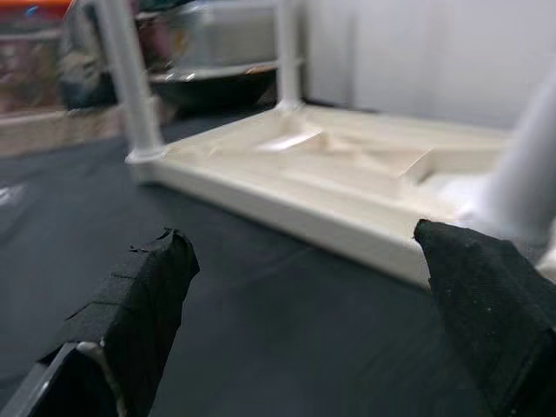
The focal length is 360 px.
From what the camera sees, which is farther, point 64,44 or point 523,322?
point 64,44

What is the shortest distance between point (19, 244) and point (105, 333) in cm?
39.8

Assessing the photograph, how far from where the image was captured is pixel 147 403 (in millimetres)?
74

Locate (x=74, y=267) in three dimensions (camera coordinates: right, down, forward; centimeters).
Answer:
(-19.5, 5.6, 33.4)

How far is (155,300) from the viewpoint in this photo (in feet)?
0.25

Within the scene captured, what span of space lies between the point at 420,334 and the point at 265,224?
19.3 cm

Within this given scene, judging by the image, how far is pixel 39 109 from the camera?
95.3 centimetres

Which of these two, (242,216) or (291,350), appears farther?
(242,216)

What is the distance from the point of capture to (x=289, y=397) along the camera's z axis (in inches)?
8.16

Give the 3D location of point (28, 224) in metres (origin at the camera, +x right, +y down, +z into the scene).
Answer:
(-0.293, 0.019, 0.411)

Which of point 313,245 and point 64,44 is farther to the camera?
point 64,44

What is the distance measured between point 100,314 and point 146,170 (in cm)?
46.4

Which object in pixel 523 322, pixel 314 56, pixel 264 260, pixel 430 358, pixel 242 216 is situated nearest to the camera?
pixel 523 322

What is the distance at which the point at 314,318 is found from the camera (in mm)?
261

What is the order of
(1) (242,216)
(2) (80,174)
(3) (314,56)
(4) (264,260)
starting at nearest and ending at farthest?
(4) (264,260), (1) (242,216), (2) (80,174), (3) (314,56)

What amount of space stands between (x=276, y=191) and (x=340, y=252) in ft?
0.31

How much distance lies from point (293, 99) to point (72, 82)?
0.65 m

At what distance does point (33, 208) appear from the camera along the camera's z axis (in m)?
0.45

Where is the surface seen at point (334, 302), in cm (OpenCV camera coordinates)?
(4.1, 7.3, 27.4)

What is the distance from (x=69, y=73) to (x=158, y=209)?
0.76m

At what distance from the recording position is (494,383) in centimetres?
7.0

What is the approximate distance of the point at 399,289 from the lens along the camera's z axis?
283 millimetres

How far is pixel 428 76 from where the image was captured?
64.8cm
